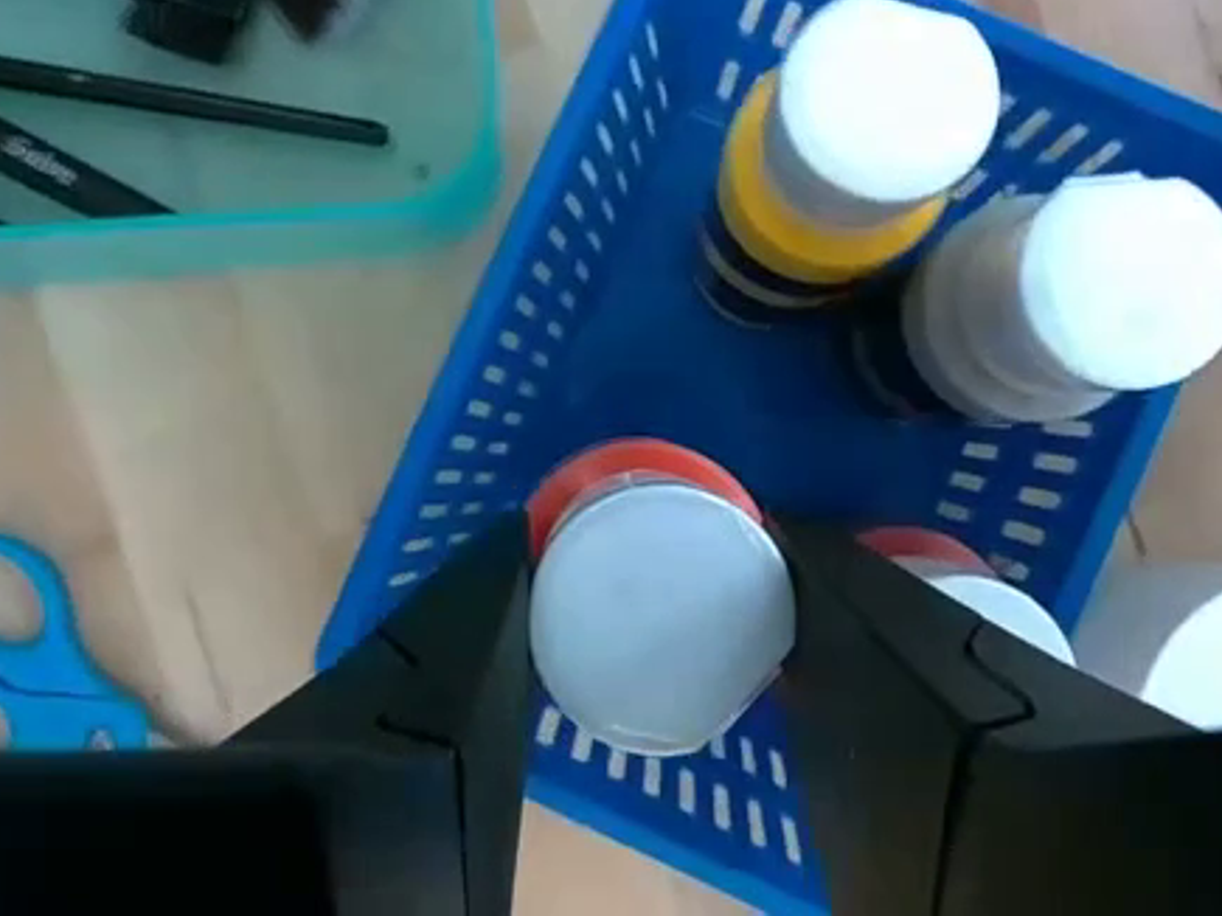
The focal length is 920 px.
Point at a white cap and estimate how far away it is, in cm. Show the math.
Pixel: (661, 605)
Opposite edges: (582, 726), (730, 504)
Span in pixels = sqrt((730 - 582)^2 + (726 - 504)^2) = 267 px
Physical span: about 2.6 cm
Distance = focal length * physical span / span in pixels = 920 * 2.6 / 267 = 9.0 cm
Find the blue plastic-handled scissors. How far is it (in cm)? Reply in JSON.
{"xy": [37, 678], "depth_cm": 21.1}
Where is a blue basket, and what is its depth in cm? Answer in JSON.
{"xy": [599, 355], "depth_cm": 21.0}
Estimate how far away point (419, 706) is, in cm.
6.4
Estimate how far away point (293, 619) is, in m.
0.214
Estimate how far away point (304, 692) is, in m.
0.066
